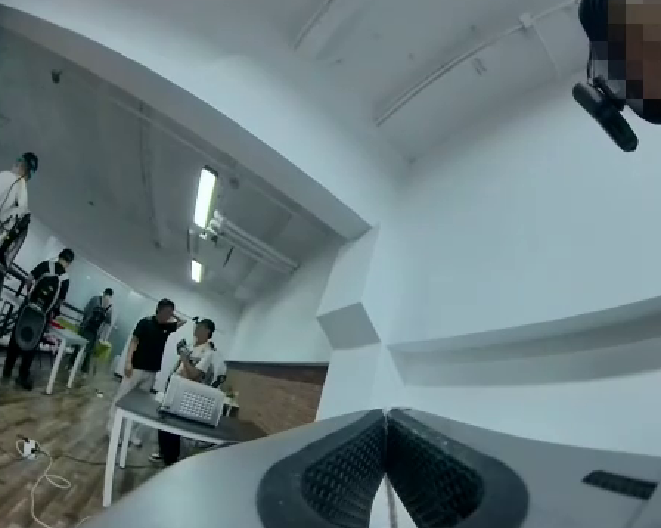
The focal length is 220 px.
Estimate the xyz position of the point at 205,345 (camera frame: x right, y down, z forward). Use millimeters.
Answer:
(-1495, 901, 2435)

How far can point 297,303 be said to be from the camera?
8.302ft

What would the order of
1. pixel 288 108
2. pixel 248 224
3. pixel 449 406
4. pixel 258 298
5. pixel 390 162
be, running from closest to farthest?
pixel 449 406, pixel 288 108, pixel 390 162, pixel 248 224, pixel 258 298

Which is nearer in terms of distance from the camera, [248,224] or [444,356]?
[444,356]

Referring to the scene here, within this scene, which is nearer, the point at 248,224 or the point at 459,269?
the point at 459,269

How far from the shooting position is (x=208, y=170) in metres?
2.384

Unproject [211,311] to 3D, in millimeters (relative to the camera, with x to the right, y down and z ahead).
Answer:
(-3092, 1143, 5550)

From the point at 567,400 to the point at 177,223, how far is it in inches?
223.68

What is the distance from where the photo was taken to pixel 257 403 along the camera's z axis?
245.9cm

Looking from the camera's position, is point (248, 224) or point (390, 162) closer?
point (390, 162)

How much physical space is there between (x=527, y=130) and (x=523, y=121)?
138 millimetres

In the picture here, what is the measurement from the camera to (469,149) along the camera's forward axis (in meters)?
1.221

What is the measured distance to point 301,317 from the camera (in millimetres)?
2186

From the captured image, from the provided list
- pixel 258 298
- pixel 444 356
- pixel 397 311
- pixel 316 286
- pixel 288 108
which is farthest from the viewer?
pixel 258 298

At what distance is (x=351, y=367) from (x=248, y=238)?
254.5 centimetres

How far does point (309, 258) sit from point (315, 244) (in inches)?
11.04

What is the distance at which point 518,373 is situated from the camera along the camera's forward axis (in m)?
0.515

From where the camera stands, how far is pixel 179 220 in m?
4.262

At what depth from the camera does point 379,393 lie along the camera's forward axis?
32.20 inches

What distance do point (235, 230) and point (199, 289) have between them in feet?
11.476

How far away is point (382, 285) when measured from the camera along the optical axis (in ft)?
3.445

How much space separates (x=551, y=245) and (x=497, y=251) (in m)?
0.197

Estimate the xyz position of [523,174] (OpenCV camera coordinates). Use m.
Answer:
(0.827, -0.444, 0.753)
